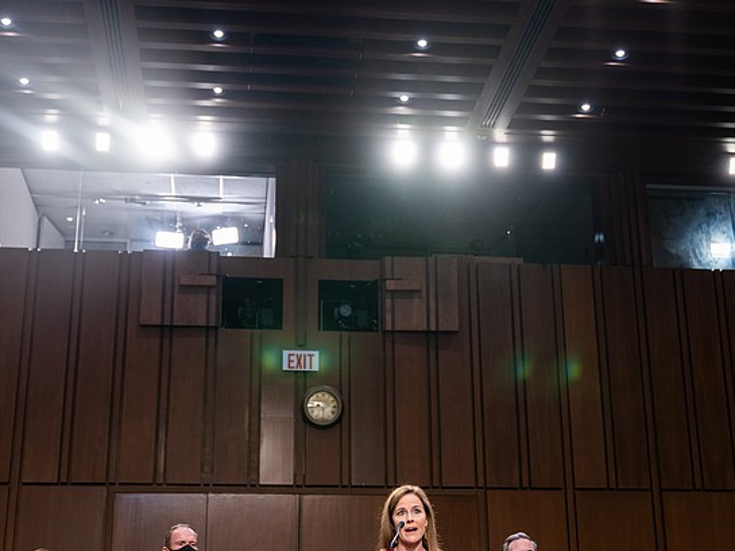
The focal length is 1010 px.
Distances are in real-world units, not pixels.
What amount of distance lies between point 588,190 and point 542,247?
0.91 meters

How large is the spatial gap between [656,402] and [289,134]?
190 inches

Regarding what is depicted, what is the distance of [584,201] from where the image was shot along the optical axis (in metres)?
11.7

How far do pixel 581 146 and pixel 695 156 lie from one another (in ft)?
4.35

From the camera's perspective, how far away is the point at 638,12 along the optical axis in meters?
8.98

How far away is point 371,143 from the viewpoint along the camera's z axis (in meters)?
11.1

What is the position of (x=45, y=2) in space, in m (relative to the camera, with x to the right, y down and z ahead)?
(-2.81, -2.39, 8.71)

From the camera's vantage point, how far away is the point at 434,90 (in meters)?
10.2

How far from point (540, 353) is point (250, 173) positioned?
3713mm

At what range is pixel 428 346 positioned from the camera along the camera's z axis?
1047cm

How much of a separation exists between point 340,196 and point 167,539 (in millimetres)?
5686

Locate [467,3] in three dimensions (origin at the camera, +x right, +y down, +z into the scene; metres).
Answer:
(0.87, -2.38, 8.75)

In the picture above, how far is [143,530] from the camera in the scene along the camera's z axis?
955 centimetres

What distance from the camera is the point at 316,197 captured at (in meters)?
11.0

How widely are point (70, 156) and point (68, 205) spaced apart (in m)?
0.57

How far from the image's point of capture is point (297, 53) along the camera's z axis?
9.49 m

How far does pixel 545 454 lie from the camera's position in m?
10.3

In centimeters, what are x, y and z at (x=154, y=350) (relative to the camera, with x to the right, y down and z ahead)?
(-214, 76, 1011)
